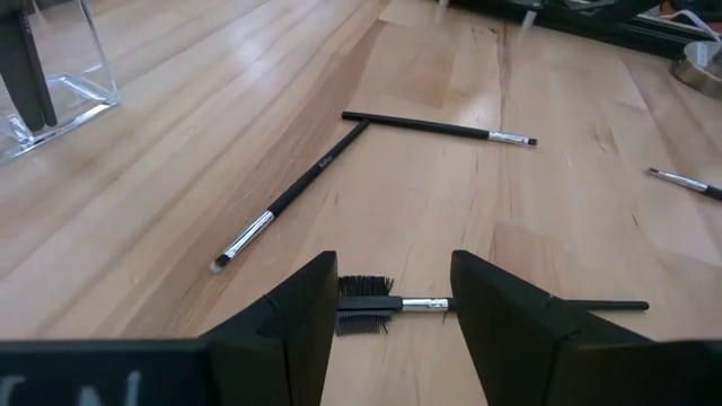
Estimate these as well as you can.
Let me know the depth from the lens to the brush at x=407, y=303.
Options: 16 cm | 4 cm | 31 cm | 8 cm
16 cm
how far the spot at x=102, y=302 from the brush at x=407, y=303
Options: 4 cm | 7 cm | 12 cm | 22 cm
12 cm
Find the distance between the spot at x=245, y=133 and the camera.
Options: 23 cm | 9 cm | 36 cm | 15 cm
23 cm
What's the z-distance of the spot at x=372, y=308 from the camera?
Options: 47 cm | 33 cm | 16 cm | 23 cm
16 cm
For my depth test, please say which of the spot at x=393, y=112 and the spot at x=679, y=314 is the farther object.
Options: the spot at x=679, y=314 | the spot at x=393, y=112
the spot at x=393, y=112
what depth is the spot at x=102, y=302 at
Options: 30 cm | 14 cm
14 cm
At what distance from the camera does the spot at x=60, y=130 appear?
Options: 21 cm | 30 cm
21 cm
